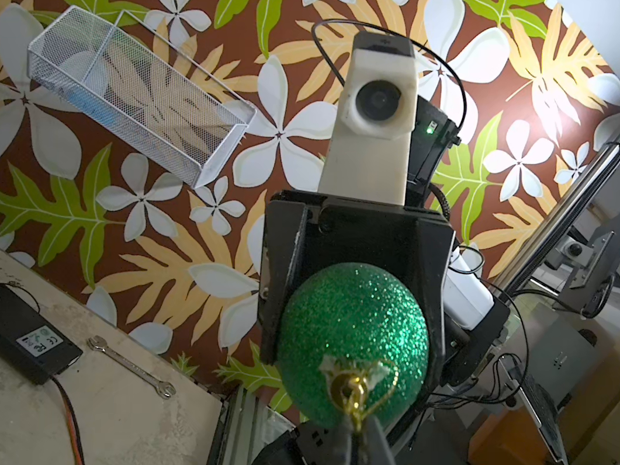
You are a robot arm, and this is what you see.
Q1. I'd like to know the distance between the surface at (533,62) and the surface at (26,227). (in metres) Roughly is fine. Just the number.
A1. 0.97

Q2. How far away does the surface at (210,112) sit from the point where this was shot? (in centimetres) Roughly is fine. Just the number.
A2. 71

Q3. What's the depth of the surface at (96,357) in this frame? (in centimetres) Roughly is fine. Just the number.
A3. 64

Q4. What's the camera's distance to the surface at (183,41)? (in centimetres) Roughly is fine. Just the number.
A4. 69

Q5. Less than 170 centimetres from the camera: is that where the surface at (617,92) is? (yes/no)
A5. yes

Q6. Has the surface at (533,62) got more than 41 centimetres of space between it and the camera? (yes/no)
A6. yes

